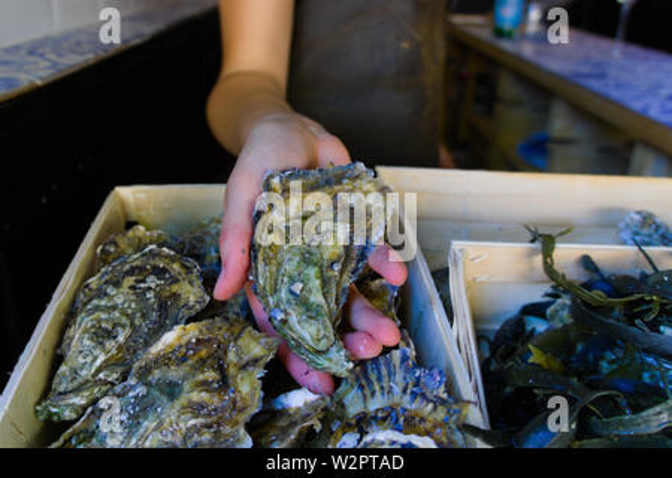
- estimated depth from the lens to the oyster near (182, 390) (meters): 0.429
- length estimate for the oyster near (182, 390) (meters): 0.140
